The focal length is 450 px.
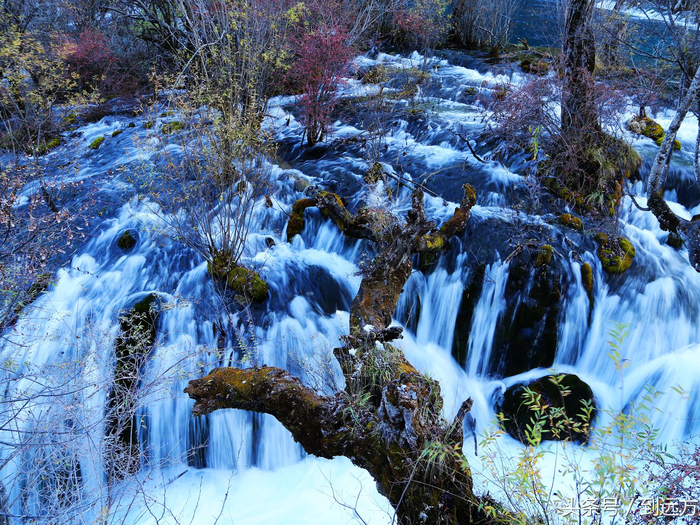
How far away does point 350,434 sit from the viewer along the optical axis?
148 inches

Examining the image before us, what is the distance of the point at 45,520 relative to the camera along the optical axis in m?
4.00

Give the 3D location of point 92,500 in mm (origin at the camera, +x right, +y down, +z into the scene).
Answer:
(-2650, 2450, 4690)

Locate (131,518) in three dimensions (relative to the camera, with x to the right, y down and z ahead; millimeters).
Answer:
(-2407, 2819, 5010)

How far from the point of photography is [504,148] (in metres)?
8.94

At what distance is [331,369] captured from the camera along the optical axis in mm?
5266

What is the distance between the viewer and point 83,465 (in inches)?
201

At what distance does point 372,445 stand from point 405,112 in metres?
9.26

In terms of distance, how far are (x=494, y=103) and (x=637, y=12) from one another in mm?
10750

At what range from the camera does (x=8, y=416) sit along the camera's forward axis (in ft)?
15.2

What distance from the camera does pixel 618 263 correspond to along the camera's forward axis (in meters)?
6.49

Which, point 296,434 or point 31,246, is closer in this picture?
point 296,434

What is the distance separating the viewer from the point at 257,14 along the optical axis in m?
8.37

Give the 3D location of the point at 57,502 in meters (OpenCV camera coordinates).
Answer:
(-2.64, 2.17, 4.11)

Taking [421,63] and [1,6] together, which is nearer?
[1,6]

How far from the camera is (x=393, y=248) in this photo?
5718mm

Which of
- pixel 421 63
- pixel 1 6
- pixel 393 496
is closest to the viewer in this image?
pixel 393 496

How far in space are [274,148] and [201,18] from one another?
9.40ft

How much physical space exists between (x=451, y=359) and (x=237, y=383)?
339cm

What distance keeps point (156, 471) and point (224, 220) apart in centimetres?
333

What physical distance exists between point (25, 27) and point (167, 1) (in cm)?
322

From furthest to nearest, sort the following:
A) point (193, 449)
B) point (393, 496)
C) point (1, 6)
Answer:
point (1, 6) > point (193, 449) > point (393, 496)
